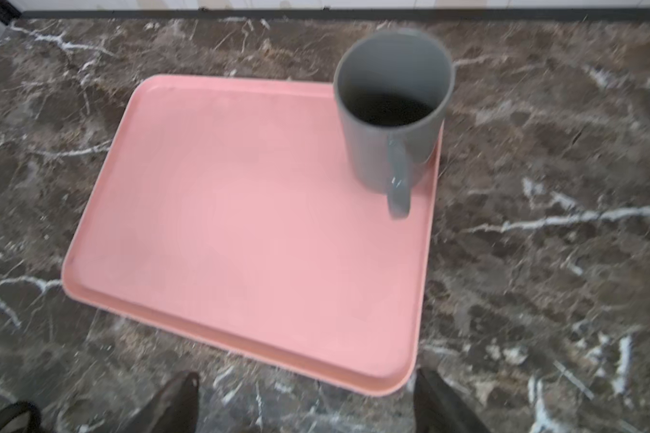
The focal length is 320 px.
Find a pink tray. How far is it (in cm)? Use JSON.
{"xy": [235, 243], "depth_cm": 33.4}
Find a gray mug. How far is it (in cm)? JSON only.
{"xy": [396, 75], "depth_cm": 25.1}
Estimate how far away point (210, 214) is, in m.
0.351
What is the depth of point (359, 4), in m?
0.420
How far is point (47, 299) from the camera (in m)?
0.370
